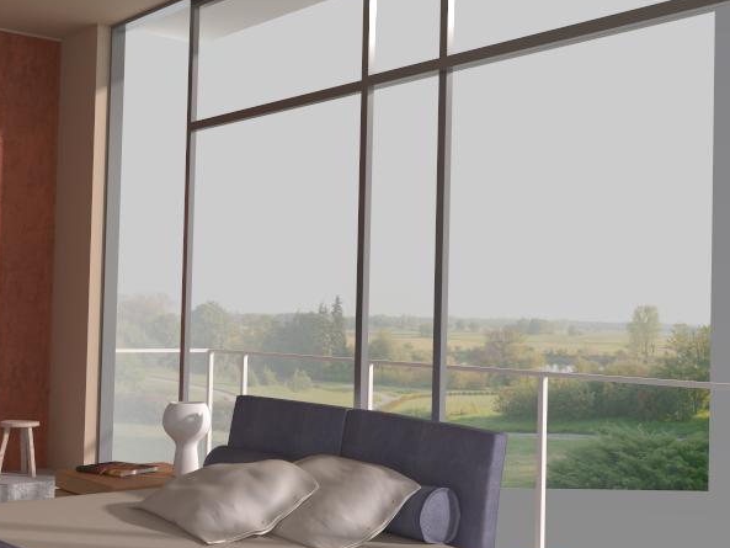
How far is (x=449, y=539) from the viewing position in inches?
145

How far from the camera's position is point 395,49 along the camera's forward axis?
950 inches

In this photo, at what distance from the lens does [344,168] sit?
24.1 m

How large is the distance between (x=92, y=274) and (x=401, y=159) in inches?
683

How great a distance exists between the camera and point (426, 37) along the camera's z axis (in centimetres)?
2412

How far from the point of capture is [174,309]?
24058 millimetres

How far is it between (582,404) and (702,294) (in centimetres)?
359

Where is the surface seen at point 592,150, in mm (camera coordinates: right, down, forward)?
(5036, -2724, 23885)

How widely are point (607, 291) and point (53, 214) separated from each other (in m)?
17.9

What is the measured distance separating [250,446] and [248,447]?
19 mm

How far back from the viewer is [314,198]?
2406 centimetres

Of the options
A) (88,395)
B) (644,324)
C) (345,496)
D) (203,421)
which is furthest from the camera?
(644,324)

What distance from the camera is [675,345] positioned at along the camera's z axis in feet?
77.6

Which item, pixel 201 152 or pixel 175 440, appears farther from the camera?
pixel 201 152

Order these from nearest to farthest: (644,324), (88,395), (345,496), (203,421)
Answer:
(345,496), (203,421), (88,395), (644,324)

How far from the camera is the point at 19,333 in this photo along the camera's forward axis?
736cm

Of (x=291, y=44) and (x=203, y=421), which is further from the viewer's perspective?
(x=291, y=44)

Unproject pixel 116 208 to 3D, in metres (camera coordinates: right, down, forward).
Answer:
(-1.59, -0.42, 7.14)

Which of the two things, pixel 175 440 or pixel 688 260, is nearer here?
pixel 175 440

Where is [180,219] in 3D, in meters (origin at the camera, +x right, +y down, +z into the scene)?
(-4.01, -1.18, 24.14)

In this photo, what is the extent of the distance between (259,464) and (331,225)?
20.1 m

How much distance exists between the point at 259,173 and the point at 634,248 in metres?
8.42

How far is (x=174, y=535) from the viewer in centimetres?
375
